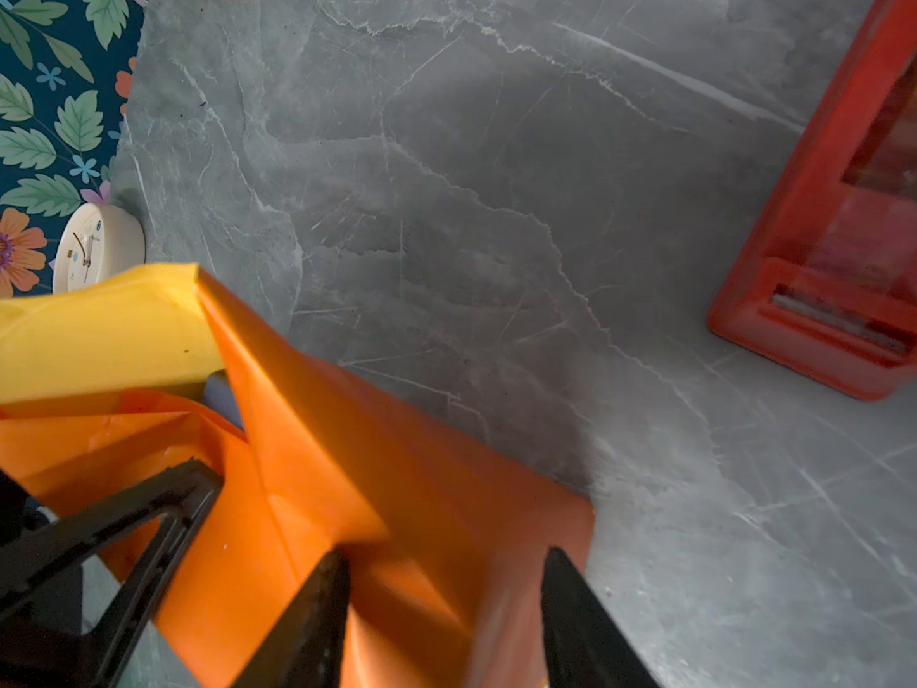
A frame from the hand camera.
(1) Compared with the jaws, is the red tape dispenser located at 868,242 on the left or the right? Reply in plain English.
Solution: The answer is right.
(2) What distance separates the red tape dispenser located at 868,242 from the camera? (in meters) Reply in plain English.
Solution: 0.125 metres or so.
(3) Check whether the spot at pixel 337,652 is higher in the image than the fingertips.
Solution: No.
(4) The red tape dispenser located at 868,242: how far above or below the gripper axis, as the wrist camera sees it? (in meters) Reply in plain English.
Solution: Shift 0.053 metres up to line up.
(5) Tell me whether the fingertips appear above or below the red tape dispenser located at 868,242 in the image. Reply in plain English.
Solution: In the image, the fingertips are below the red tape dispenser located at 868,242.
